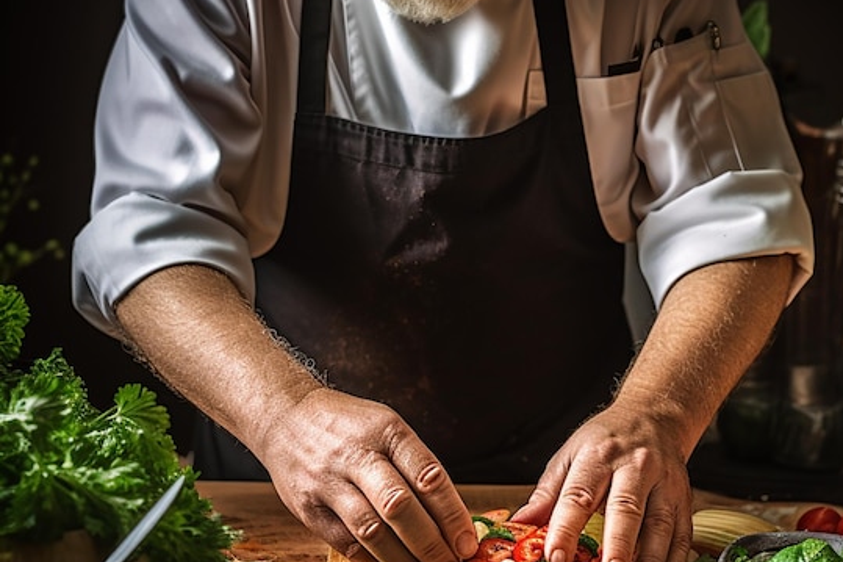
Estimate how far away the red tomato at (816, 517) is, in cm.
254.1
